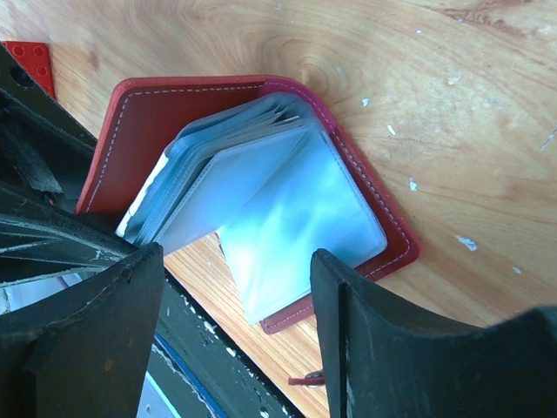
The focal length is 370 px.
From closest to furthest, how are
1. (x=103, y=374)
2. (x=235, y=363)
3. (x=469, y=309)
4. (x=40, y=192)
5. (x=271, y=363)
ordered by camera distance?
(x=103, y=374)
(x=469, y=309)
(x=40, y=192)
(x=271, y=363)
(x=235, y=363)

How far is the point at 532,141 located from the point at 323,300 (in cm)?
7.6

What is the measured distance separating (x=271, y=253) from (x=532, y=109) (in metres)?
0.113

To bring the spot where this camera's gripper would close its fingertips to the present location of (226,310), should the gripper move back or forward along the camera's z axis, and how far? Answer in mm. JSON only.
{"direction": "forward", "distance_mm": 86}

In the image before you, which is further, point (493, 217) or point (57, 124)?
point (57, 124)

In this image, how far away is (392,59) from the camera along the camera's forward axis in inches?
5.13

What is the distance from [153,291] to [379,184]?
3.62 inches

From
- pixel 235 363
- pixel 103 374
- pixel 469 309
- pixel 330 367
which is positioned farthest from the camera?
pixel 235 363

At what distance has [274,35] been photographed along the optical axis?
15.9 centimetres

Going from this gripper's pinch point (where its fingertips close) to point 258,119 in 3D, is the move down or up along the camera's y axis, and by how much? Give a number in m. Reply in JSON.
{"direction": "up", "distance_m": 0.049}

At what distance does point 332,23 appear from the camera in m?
0.141

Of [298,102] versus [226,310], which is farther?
[226,310]

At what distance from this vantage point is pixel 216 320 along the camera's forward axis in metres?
0.245

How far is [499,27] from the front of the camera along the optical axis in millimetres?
109

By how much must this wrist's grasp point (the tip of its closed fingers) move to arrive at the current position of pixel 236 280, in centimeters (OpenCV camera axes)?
(-0.6, 2.1, 5.1)

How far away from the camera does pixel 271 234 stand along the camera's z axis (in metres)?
0.177

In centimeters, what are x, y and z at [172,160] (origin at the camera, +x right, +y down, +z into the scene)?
(-3.3, -1.5, 11.5)

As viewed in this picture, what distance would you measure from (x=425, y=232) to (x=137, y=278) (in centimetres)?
10.0

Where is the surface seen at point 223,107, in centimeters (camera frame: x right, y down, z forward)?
(-2.0, -3.6, 13.0)

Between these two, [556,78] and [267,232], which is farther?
[267,232]

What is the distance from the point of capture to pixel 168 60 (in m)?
0.211

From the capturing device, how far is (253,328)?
220mm

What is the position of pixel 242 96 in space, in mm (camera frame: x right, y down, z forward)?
(-13, -40, 132)

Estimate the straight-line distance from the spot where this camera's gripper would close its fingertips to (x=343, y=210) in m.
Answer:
0.045

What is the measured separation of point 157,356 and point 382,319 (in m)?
0.288

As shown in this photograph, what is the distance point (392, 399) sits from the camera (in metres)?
0.065

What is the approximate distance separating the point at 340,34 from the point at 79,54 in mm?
238
